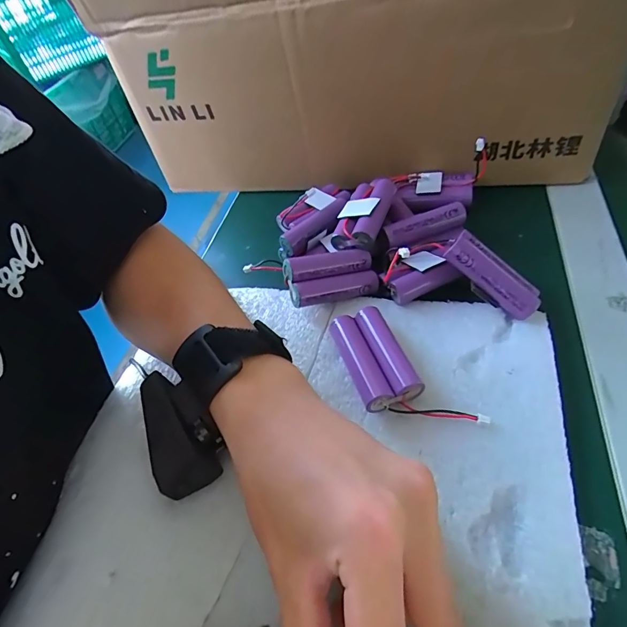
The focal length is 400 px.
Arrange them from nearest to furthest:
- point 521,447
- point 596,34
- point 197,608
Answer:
1. point 197,608
2. point 521,447
3. point 596,34

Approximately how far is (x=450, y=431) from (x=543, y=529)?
59 millimetres

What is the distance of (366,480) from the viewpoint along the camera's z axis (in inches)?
5.63

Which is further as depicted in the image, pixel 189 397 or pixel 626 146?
pixel 626 146

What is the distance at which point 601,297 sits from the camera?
0.280 metres

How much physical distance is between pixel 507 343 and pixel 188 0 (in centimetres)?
32.1

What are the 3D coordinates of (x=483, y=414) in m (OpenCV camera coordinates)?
(0.094, 0.056, 0.222)

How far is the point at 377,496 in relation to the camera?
136 mm

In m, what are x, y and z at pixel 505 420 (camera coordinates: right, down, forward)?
(0.106, 0.059, 0.222)

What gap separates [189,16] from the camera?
29.4 cm

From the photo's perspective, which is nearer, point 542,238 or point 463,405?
point 463,405

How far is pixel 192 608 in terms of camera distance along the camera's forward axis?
188 millimetres

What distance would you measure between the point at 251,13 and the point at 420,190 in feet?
0.611

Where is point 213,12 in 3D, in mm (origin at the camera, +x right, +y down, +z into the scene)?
(-71, -216, 289)

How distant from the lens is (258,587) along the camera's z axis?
0.194 m

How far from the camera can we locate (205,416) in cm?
21.7

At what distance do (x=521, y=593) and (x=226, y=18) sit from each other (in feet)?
1.271

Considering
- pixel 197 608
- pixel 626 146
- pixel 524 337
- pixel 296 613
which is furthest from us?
pixel 626 146

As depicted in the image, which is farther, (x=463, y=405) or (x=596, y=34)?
(x=596, y=34)

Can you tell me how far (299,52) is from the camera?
0.981 feet

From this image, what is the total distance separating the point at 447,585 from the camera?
142 mm

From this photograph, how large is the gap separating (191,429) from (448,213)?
0.773 feet

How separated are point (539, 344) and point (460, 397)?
0.203 feet
